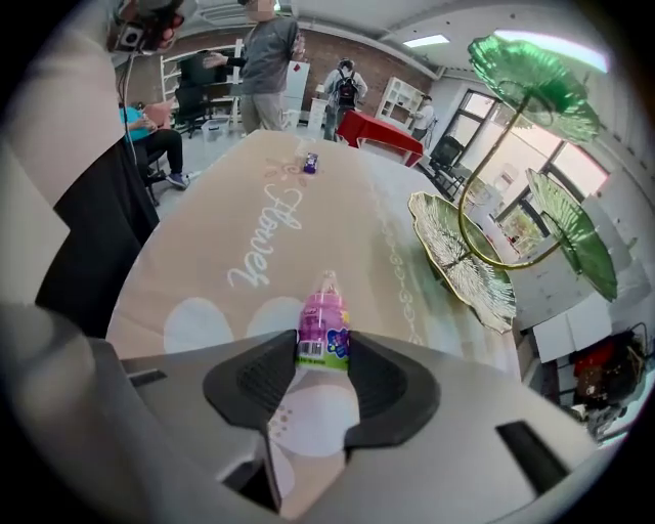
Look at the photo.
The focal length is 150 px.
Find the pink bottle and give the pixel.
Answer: (x=324, y=325)
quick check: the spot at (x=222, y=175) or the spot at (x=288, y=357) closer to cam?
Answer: spot at (x=288, y=357)
